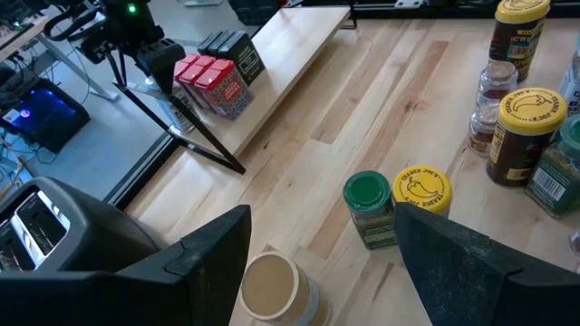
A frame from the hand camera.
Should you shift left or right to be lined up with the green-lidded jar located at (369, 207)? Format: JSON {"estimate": "right"}
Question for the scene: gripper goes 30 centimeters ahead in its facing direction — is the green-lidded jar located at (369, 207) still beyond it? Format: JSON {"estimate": false}
